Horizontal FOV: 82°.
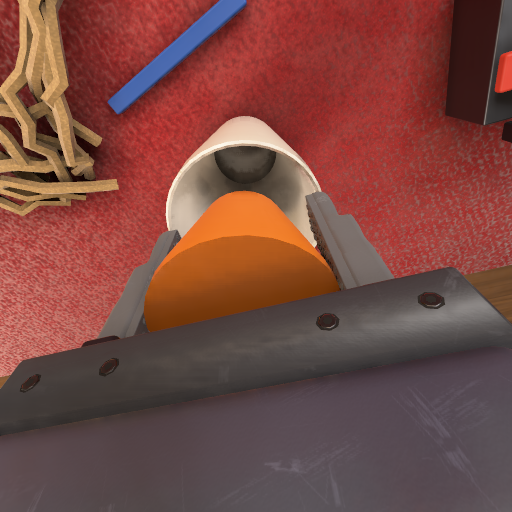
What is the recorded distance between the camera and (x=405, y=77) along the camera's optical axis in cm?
28.2

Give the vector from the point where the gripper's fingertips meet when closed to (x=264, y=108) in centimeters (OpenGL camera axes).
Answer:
(1.4, 13.3, -13.8)

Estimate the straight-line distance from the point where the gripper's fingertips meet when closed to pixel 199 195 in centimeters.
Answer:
10.5

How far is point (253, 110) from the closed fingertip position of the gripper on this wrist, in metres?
0.191

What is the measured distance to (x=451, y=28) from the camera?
26.2cm

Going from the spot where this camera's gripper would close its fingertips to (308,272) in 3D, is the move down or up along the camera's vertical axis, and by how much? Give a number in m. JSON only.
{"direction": "down", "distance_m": 0.020}

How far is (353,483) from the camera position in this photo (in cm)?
3.8

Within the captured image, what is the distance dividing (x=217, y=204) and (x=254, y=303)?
5.1 cm

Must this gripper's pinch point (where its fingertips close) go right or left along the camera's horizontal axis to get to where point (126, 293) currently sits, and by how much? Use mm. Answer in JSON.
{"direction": "left", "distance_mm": 45}

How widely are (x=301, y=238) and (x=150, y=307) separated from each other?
5.5cm

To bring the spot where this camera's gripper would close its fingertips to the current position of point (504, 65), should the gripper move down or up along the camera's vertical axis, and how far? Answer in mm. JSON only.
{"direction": "up", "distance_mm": 103}

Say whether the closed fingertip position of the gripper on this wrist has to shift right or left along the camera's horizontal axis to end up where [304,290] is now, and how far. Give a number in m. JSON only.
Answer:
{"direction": "right", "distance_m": 0.022}

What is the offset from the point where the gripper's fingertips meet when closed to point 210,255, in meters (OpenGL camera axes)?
(-0.007, -0.014, 0.069)

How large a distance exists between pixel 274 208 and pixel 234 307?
0.157ft

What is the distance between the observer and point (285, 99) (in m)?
0.289

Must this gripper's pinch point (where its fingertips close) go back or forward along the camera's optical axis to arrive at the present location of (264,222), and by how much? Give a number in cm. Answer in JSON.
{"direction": "back", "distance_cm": 6.1}

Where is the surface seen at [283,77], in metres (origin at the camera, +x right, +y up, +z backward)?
(0.026, 0.170, -0.279)

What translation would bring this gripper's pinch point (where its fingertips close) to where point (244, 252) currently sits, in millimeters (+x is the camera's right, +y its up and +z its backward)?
(3, -13, 69)

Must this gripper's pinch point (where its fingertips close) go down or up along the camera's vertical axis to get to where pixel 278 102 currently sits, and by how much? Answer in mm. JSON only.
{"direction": "up", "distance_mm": 138}

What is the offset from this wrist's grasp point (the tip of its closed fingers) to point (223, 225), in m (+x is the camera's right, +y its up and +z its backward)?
(-0.004, -0.005, 0.065)
